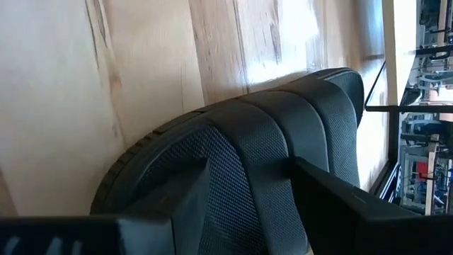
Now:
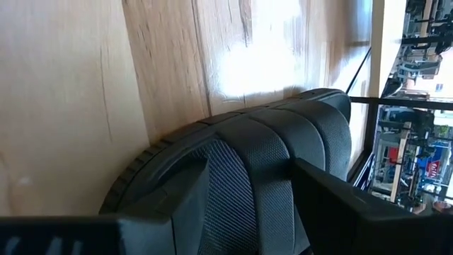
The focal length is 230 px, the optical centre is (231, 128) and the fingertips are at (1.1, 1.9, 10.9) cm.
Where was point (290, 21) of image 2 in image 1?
[310, 41]
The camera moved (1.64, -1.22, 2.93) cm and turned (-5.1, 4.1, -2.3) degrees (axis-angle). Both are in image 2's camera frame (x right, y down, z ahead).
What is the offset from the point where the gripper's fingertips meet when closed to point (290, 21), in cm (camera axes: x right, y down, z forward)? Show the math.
Match in image 1: (310, 41)
Lens distortion: small
Without the rotation = (310, 41) rotated by (5.1, -4.1, 2.3) degrees = (298, 22)
Shift in x = 298 - 290 = 8 px, too small to triangulate
Depth ≈ 19.2 cm
Right of the camera = (x - centre x) * depth / focal length = (290 - 231) * 19.2 / 230 = 4.9 cm
Down from the camera = (y - centre y) * depth / focal length = (21 - 128) * 19.2 / 230 = -8.9 cm
From the fingertips = (right, down, depth) - fingertips = (4.9, -8.9, 19.2) - (1.1, 1.9, 10.9) = (3.8, -10.8, 8.3) cm
Between the fingers? no
